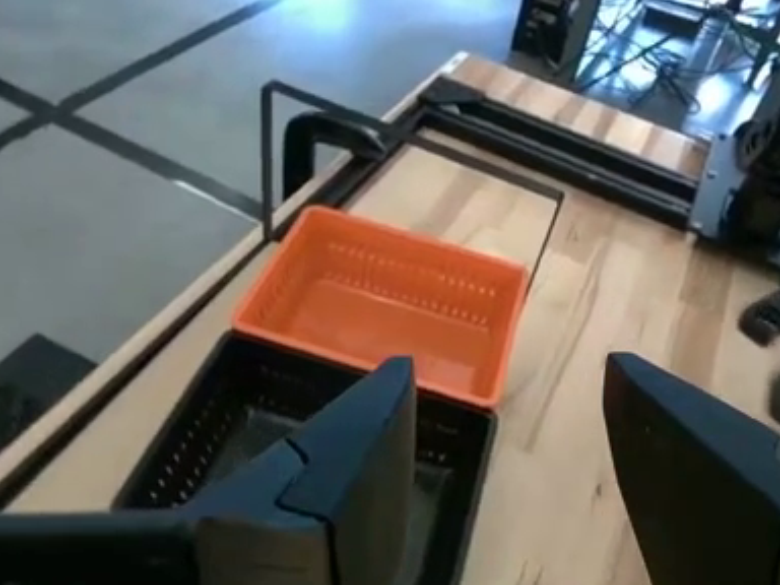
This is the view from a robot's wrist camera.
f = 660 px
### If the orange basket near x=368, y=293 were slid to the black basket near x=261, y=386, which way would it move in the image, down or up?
Down

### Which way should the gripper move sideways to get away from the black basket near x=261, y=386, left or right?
Right

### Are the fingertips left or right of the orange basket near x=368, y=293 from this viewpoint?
Right

